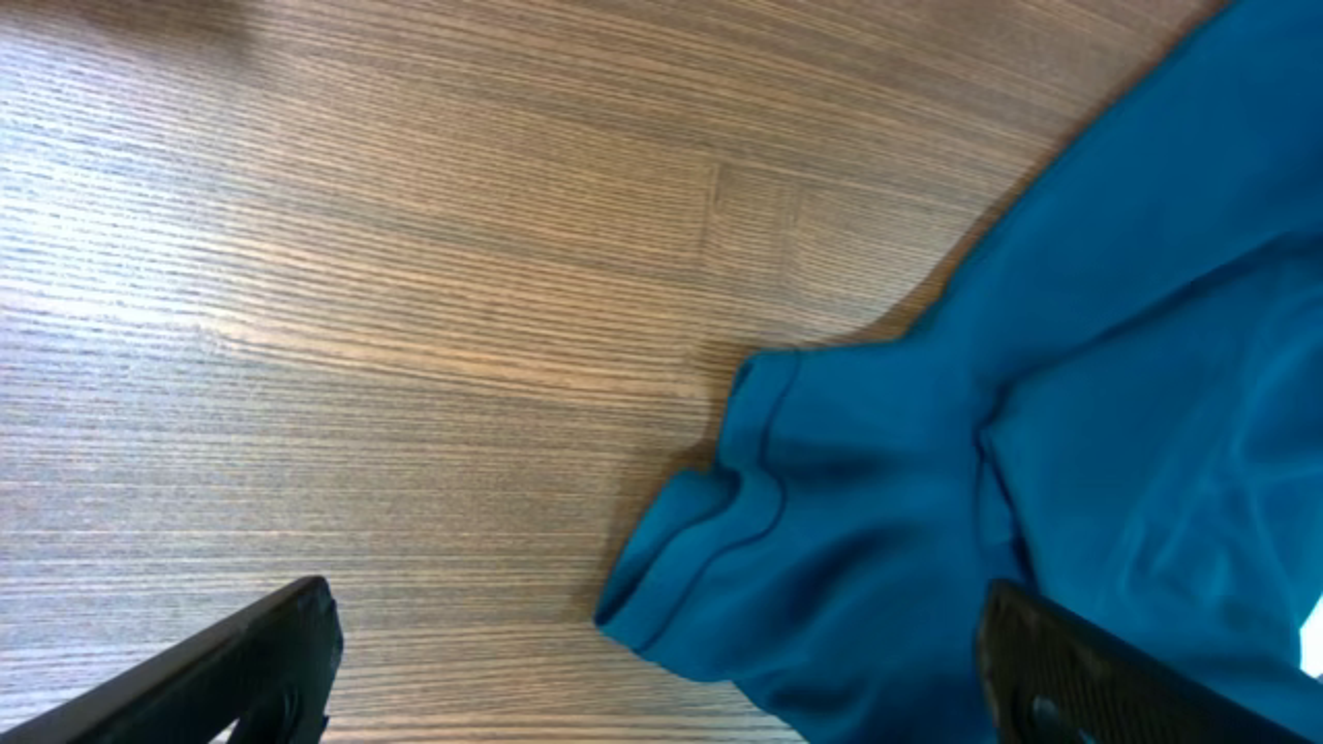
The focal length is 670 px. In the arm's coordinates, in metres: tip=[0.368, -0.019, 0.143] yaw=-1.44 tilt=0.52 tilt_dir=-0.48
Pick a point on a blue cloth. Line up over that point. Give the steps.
Blue cloth: pixel (1063, 445)
Where the gripper would land: (525, 448)
Gap right in the image ≈ 0.246 m
Gap up in the image ≈ -0.006 m
Image right, in the arm's axes = (cos(yaw), sin(yaw)) = (cos(-1.44), sin(-1.44)) = (0.130, -0.991)
Image up, in the arm's axes = (-sin(yaw), cos(yaw)) = (0.991, 0.130)
Move = gap right * image right + gap up * image up = 0.246 * (0.130, -0.991) + (-0.006) * (0.991, 0.130) = (0.026, -0.245) m
Target = tip + move = (0.368, -0.019) + (0.026, -0.245) = (0.394, -0.264) m
Length of the move = sqrt(0.026^2 + (-0.245)^2) = 0.246 m
Lined up before moving (within 0.02 m)? 0.246 >= 0.02, so no
